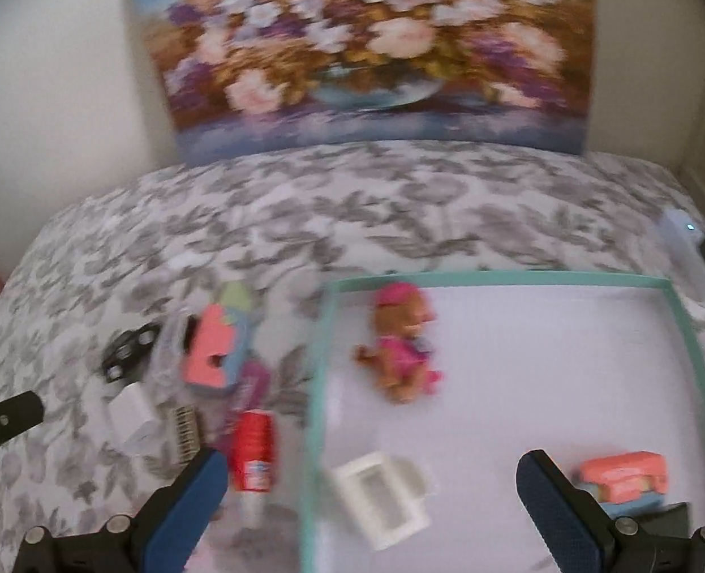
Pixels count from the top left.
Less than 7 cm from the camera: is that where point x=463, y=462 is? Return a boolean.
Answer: False
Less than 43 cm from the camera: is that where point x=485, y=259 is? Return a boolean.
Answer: True
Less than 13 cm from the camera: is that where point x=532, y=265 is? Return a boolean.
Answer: False
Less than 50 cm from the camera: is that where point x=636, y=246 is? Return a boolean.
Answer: True
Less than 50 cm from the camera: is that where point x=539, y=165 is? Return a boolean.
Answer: True
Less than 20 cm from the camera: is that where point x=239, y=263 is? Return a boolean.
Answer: False
